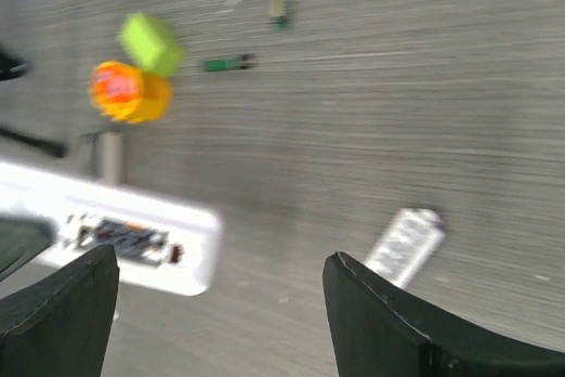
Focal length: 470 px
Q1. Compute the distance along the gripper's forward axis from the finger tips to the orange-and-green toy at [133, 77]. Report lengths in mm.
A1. Roughly 226 millimetres.

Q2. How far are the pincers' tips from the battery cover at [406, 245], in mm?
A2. Roughly 143 millimetres.

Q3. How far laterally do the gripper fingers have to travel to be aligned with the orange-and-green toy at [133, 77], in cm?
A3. Left by 7.1 centimetres.

